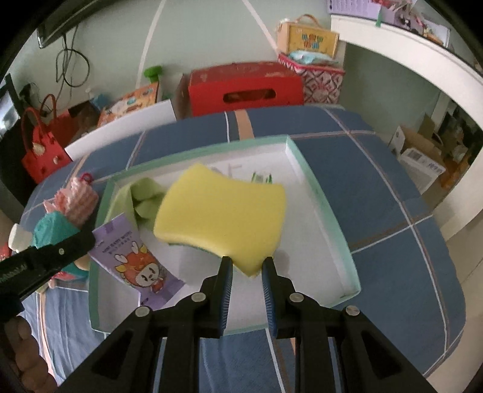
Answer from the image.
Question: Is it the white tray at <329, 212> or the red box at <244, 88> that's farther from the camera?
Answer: The red box.

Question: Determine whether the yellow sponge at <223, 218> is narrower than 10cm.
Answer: Yes

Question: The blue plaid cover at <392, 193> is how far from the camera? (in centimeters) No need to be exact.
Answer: Somewhere near 22cm.

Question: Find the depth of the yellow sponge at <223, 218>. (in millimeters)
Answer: 126mm from the camera.

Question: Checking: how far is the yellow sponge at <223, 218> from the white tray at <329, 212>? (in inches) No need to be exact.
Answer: Looks like 5in.

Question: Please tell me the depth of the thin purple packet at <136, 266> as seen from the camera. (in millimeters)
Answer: Depth: 145mm.

